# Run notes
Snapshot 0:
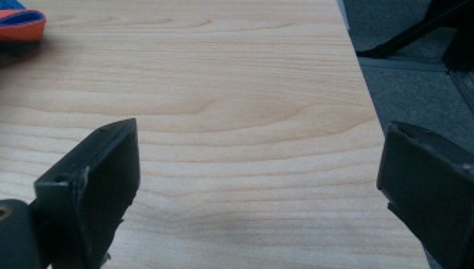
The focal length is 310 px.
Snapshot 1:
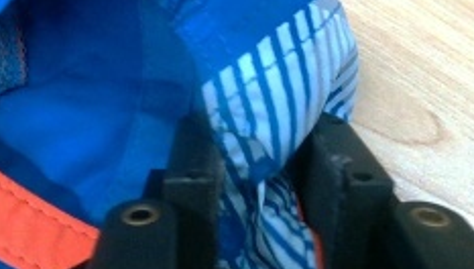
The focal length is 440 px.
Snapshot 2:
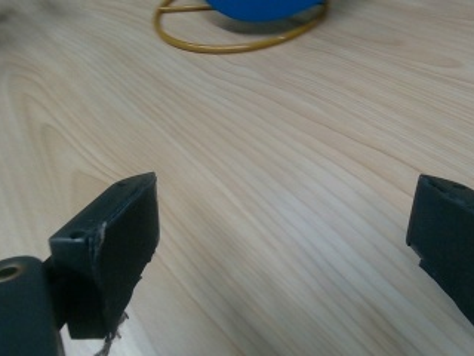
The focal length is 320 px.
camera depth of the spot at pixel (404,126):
6.8 inches.
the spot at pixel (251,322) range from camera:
4.7 inches.
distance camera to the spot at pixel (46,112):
8.9 inches.
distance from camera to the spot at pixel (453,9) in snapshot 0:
42.1 inches.
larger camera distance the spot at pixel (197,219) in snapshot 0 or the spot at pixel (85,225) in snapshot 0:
The spot at pixel (197,219) in snapshot 0.
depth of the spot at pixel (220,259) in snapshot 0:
4.8 inches.
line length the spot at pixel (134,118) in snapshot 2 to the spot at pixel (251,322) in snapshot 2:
5.8 inches.
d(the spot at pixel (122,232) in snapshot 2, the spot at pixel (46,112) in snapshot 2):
7.6 inches.
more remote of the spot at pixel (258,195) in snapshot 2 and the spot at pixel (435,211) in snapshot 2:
The spot at pixel (258,195) in snapshot 2.
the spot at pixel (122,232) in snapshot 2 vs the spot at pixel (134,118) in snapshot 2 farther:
The spot at pixel (134,118) in snapshot 2.
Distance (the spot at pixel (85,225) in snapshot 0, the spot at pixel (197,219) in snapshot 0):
2.8 inches.
